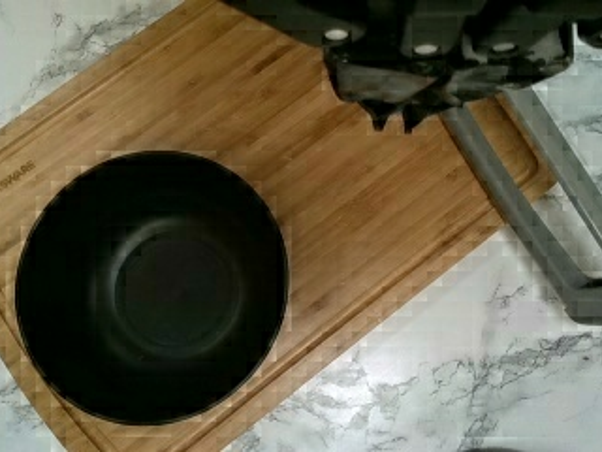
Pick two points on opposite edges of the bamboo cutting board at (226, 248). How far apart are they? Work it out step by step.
Physical size ≈ 29.1 cm
Edge pixels: (98, 64), (313, 373)
Apparent size = √((313 - 98)² + (373 - 64)²) = 376 px
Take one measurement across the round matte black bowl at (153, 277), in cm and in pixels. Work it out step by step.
Physical size ≈ 17.0 cm
Edge pixels: (151, 153), (151, 422)
Apparent size = 422 - 153 = 269 px
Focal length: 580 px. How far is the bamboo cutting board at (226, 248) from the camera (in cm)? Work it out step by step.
Distance from the camera = focal length × physical size / apparent size = 580 × 29.1 / 376 = 44.9 cm
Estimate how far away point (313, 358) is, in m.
0.41
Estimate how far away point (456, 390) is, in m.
0.42
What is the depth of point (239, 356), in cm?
38.3
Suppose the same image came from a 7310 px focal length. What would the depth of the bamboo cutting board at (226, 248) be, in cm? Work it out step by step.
Distance from the camera = focal length × physical size / apparent size = 7310 × 29.1 / 376 = 565.7 cm
